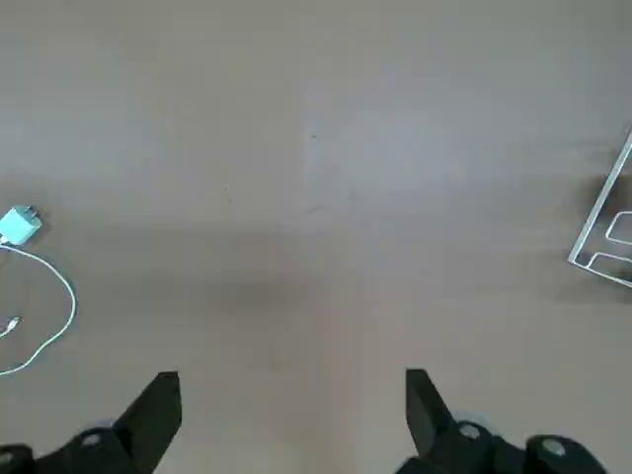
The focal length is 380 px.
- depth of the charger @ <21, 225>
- ~22.2 inches
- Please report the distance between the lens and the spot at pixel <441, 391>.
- ~24.2 inches
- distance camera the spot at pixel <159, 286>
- ~23.7 inches
